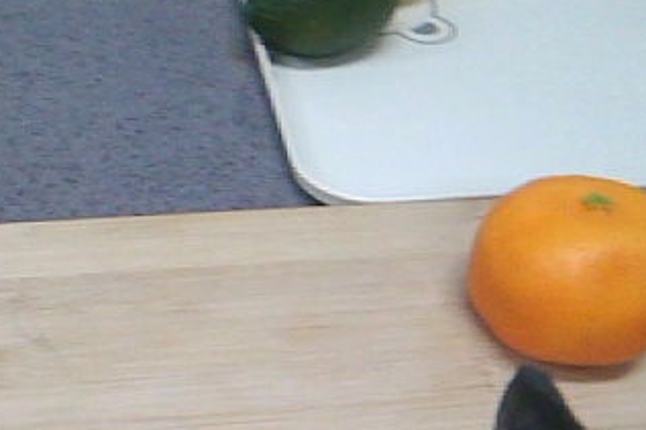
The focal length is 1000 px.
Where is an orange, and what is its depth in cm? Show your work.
Location: (577, 274)
Endpoints: (563, 364), (594, 177)
Span in the image = sqrt((594 - 563)^2 + (364 - 177)^2) = 190 px
Actual span ≈ 6.8 cm
Depth = focal length * actual span / span in the image = 1000 * 6.8 / 190 = 35.8 cm
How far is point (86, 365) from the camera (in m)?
0.35
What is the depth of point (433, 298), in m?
0.39
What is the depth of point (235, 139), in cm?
49.1
